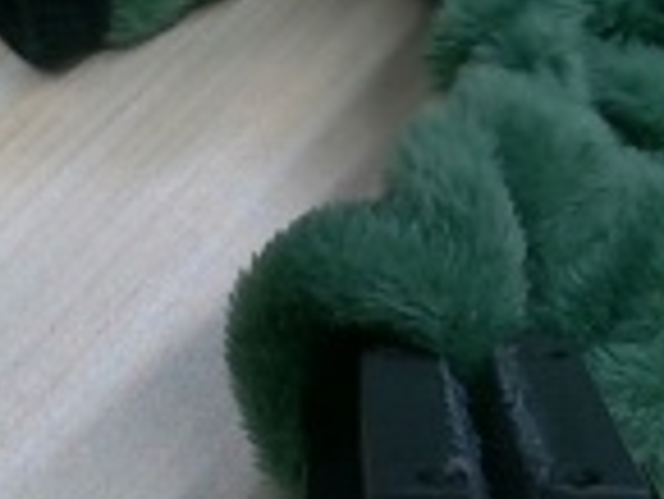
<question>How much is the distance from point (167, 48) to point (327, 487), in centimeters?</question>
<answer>9.7 cm.</answer>
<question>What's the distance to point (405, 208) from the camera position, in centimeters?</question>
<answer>8.9 cm.</answer>
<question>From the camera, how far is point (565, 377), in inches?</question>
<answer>3.3 in.</answer>
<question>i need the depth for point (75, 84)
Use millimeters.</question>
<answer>156 mm.</answer>
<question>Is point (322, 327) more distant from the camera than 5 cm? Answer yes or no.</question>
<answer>Yes.</answer>
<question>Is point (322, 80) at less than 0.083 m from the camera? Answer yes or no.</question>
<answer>No.</answer>
